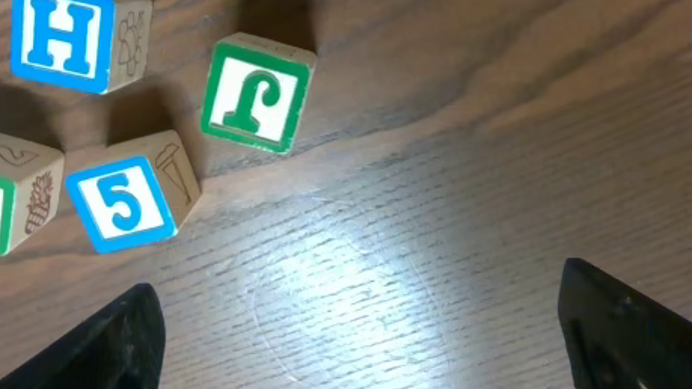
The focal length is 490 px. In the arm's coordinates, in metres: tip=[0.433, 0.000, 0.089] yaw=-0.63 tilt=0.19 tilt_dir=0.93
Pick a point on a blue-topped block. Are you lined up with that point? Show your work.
Blue-topped block: pixel (80, 20)
Going straight down, the gripper lands at: (345, 165)
Error right in the picture: about -0.079 m
Error up in the picture: about 0.054 m
Picture right, in the arm's axes = (cos(yaw), sin(yaw)) = (cos(-0.63), sin(-0.63)) = (0.808, -0.589)
Picture up, in the arm's axes = (-sin(yaw), cos(yaw)) = (0.589, 0.808)
Move = error right * picture right + error up * picture up = -0.079 * (0.808, -0.589) + 0.054 * (0.589, 0.808) = (-0.032, 0.090) m
Target = tip + move = (0.433, 0.000) + (-0.032, 0.090) = (0.401, 0.090) m
Distance to move = sqrt((-0.032)^2 + 0.090^2) = 0.096 m
Lined up (within 0.02 m)? 0.096 >= 0.02, so no
